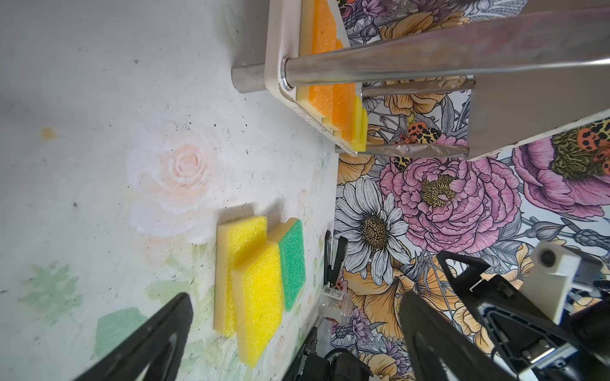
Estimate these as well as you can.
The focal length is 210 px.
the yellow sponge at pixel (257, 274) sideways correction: 4 centimetres to the left.
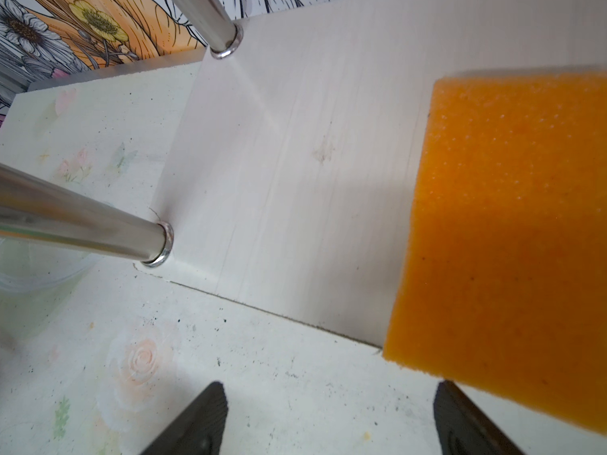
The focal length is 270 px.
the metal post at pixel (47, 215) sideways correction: 14 centimetres to the left.
